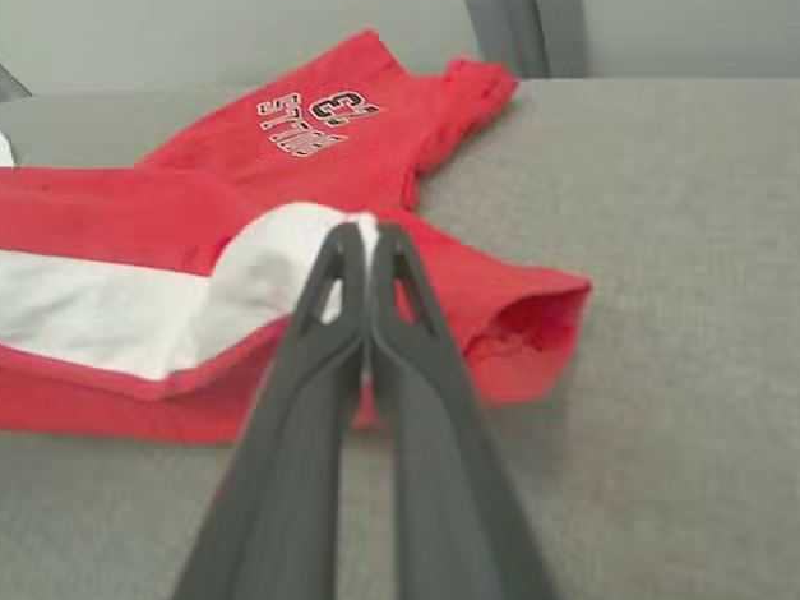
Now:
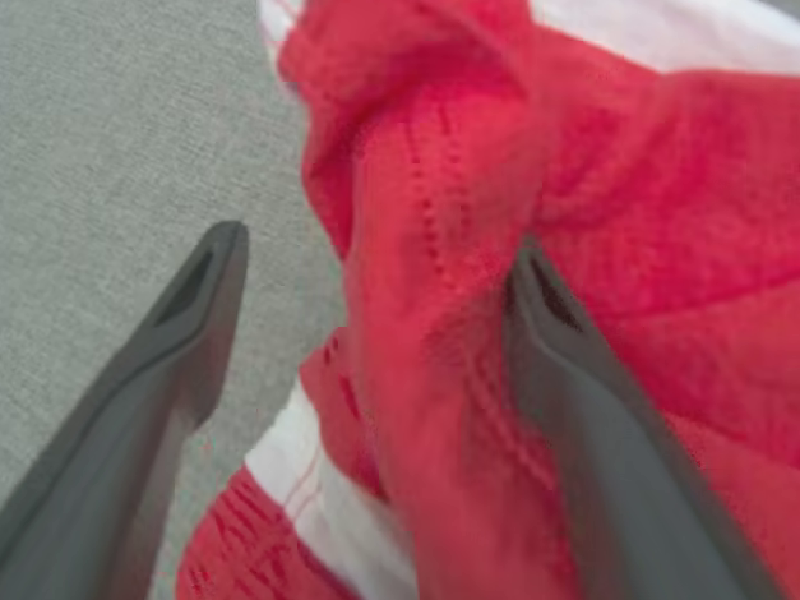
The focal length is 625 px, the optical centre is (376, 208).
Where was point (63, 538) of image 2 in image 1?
on the gripper
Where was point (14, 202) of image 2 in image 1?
out of view
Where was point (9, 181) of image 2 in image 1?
out of view
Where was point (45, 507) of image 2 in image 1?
on the gripper
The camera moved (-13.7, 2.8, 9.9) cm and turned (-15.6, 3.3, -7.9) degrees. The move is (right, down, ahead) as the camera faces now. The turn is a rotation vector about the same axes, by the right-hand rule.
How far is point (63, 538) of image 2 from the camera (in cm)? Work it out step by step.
Match in image 1: it moves with the camera, so can't triangulate
Depth by eye ≈ 5.9 cm
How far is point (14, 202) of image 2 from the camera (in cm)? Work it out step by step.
Match in image 1: out of view, so can't triangulate
Depth by eye ≈ 20.1 cm
